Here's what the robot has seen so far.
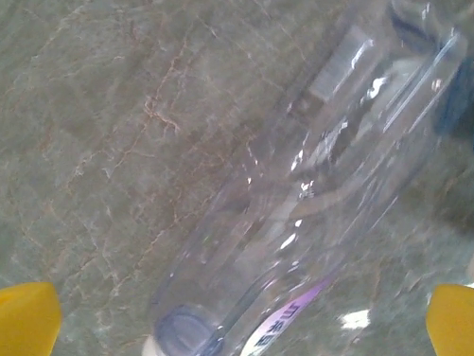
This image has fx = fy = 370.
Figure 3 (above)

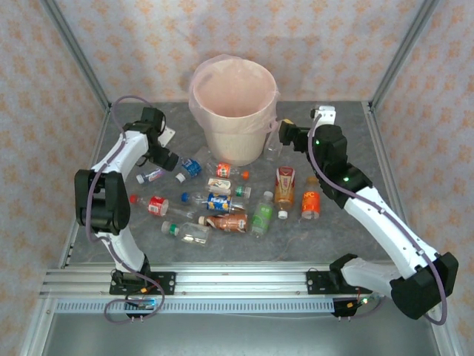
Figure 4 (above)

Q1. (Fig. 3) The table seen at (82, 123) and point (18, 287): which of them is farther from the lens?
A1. the table seen at (82, 123)

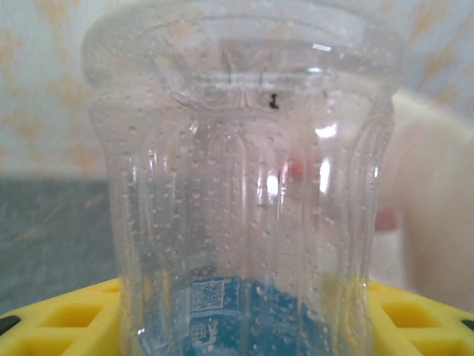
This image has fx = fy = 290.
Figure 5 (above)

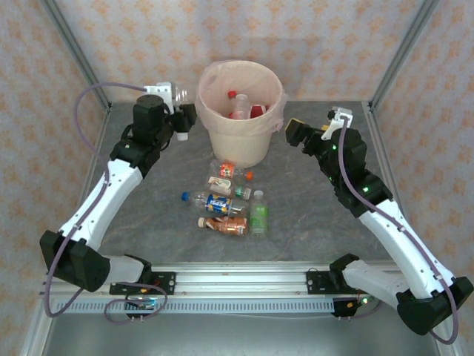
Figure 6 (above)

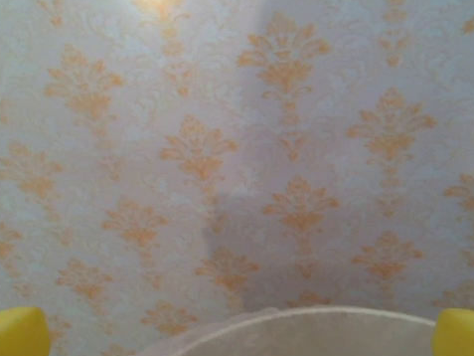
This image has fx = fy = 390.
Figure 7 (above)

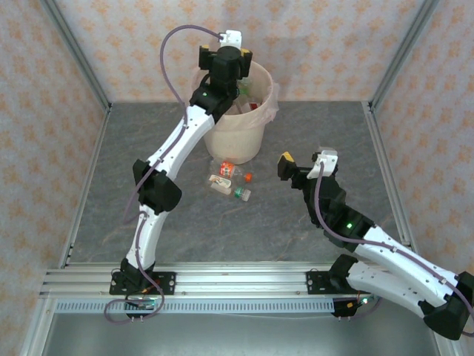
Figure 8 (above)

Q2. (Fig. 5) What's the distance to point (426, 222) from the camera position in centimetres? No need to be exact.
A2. ~32 centimeters

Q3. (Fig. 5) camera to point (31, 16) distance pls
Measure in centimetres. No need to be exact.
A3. ~34 centimeters

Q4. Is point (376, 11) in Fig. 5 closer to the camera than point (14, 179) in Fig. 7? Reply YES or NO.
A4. NO

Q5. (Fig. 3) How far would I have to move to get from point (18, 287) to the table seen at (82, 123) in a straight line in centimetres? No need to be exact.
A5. ~13 centimeters

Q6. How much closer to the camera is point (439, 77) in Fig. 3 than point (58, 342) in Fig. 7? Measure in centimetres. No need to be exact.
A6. 28 centimeters

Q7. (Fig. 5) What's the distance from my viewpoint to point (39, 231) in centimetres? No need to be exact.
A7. ~43 centimeters

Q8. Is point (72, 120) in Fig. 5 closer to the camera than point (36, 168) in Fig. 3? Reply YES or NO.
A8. NO

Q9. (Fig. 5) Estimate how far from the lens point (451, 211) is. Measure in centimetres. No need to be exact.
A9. ~30 centimeters

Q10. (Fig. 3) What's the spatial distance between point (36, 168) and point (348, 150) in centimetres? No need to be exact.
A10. ~17 centimeters

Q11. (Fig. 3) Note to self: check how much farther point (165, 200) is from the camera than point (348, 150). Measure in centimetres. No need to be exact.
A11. ~3 centimeters

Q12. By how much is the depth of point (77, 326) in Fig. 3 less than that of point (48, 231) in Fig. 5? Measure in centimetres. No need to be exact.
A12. 20 centimeters

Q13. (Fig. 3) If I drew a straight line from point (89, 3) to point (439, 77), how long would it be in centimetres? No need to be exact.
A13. ~16 centimeters

